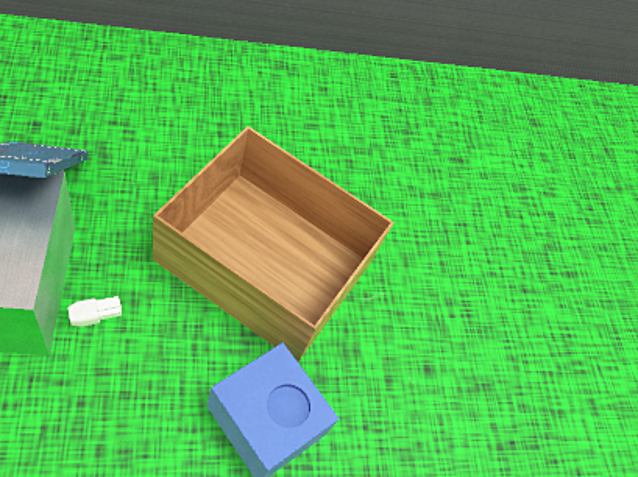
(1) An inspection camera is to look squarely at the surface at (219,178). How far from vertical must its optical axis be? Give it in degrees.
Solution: approx. 90 deg
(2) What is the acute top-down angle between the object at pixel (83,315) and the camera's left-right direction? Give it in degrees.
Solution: approx. 19 deg
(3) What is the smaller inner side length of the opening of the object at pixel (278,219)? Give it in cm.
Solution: approx. 10 centimeters
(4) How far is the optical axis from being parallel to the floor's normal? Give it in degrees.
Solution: approx. 34 deg
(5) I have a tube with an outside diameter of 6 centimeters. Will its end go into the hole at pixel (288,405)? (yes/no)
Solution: no
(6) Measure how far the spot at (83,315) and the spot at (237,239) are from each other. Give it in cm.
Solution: approx. 13 centimeters
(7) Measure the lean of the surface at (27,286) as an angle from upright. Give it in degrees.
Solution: approx. 90 deg
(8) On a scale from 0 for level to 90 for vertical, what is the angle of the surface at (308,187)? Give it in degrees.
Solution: approx. 90 deg
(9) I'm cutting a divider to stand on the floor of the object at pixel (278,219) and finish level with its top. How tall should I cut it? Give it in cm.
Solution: approx. 6 centimeters
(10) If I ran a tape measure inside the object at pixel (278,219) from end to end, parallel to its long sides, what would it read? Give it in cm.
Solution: approx. 13 centimeters
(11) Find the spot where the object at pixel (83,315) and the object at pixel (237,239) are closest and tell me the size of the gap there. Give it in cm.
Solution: approx. 4 centimeters
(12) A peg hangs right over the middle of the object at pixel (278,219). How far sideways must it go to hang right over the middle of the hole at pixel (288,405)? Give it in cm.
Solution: approx. 12 centimeters
